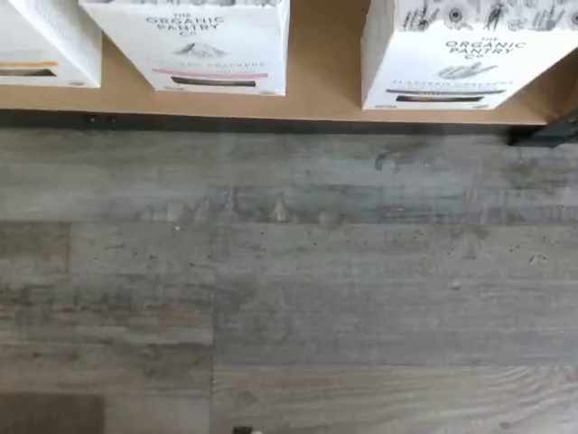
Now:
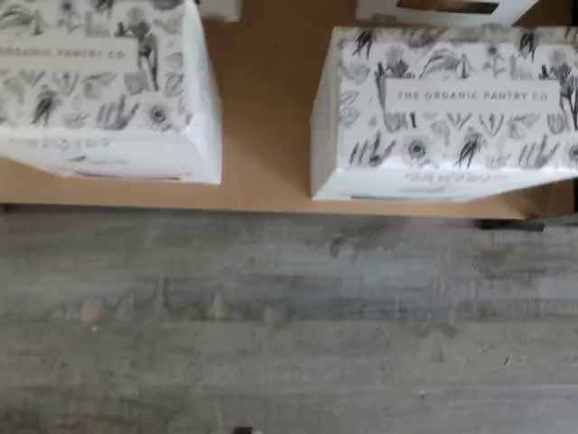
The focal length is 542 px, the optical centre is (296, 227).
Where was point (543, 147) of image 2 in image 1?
[552, 14]
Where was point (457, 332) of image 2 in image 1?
[487, 234]
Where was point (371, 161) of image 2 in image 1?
[420, 24]
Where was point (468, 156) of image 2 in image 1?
[494, 20]
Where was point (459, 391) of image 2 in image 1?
[489, 284]
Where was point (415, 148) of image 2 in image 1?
[454, 14]
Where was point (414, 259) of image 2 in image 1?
[450, 171]
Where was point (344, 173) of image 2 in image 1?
[399, 35]
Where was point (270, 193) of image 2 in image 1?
[327, 104]
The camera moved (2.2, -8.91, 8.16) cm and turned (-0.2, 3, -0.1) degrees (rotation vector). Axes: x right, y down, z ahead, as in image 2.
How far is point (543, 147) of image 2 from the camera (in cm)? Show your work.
Match in image 1: (552, 14)
Lens distortion: small
Corrected for the turn = (552, 14) rotated by (0.2, -3, 0.1) degrees = (519, 17)
Shift in y = 17 - 147 = -130 px
Pixels from centre = 17 - 227 = -210 px
Depth = (focal length * move down - pixels from centre * move ahead) / shift = (542 * (-8.91) - (-210) * 8.16) / (-130) = (-4829.22 - (-1713.6)) / (-130) = -3115.62 / (-130) = 24.0 cm
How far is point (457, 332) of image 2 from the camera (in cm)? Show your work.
Match in image 1: (487, 234)
Lens distortion: small
Corrected for the turn = (487, 234) rotated by (0.2, -3, 0.1) degrees = (456, 232)
Shift in y = 232 - 332 = -100 px
Pixels from centre = 232 - 227 = 5 px
Depth = (focal length * move down - pixels from centre * move ahead) / shift = (542 * (-8.91) - 5 * 8.16) / (-100) = (-4829.22 - 40.8) / (-100) = -4870.02 / (-100) = 48.7 cm
